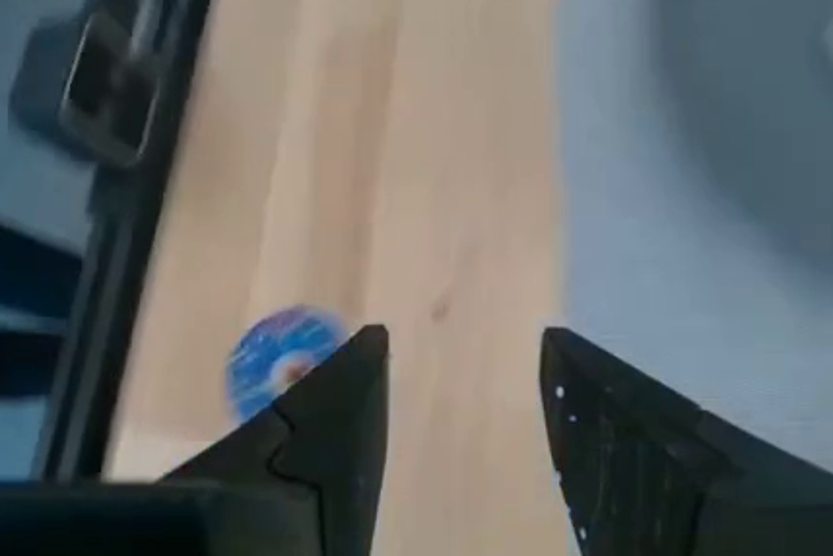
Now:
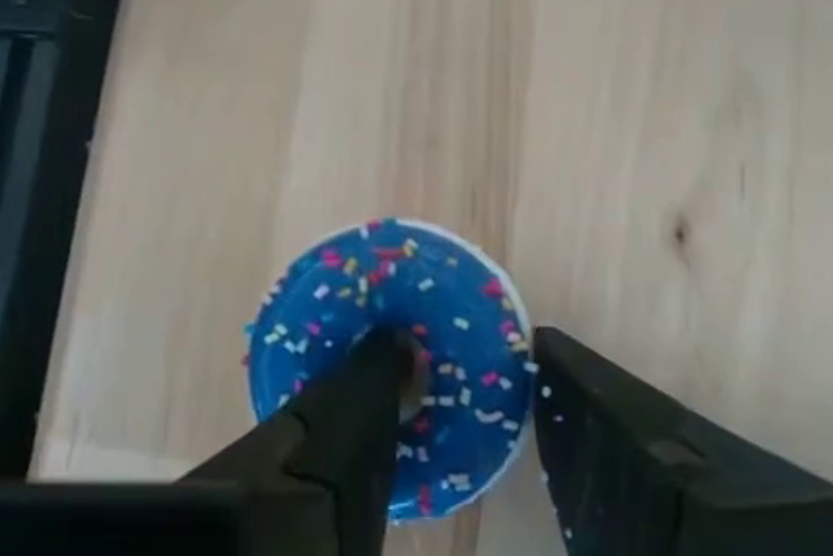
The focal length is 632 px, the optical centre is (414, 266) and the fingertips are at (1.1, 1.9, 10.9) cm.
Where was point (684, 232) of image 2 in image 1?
[442, 312]
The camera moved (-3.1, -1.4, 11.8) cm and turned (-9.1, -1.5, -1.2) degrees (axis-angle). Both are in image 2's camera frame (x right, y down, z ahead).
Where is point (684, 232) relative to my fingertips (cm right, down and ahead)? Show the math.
Same point in image 1: (442, 312)
Lens distortion: small
With the camera's turn undone = (442, 312) rotated by (9.1, 1.5, 1.2) degrees = (459, 212)
Disparity in x = 459 - 684 = -225 px
Pixels from centre = 459 - 414 = 45 px
Depth = (focal length * move right - pixels from centre * move ahead) / disparity = (632 * (-3.1) - 45 * 11.8) / (-225) = (-1959.2 - 531) / (-225) = -2490.2 / (-225) = 11.1 cm
Right of the camera = (x - centre x) * depth / focal length = (684 - 414) * 11.1 / 632 = 4.7 cm
Down from the camera = (y - centre y) * depth / focal length = (232 - 266) * 11.1 / 632 = -0.6 cm
Offset = (right, down, depth) - fingertips = (4.7, -0.6, 11.1) - (1.1, 1.9, 10.9) = (3.6, -2.5, 0.2) cm
Between the fingers? no
